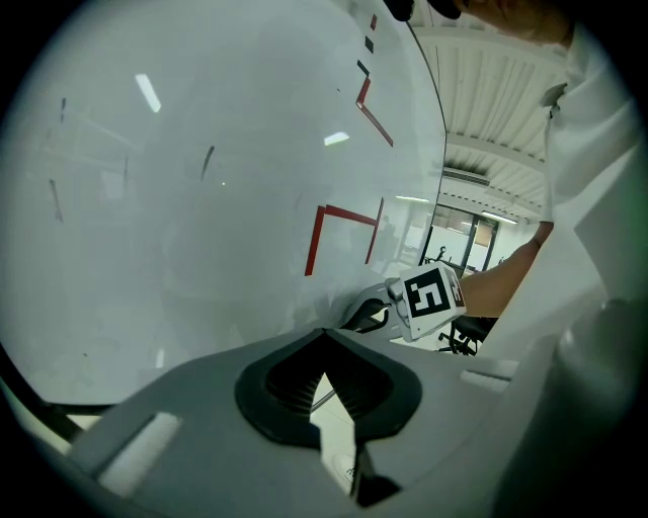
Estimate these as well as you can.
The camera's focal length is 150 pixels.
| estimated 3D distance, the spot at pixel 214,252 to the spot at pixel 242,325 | 0.079 m |
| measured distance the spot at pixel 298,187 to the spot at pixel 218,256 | 0.089 m |
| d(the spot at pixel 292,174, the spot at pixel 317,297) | 0.154 m |
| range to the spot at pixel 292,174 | 0.122 m |
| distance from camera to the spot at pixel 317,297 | 0.206 m |
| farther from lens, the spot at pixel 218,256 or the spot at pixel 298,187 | The spot at pixel 298,187 |
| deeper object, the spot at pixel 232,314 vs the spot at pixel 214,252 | The spot at pixel 232,314 |
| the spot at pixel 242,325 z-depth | 0.132 m |
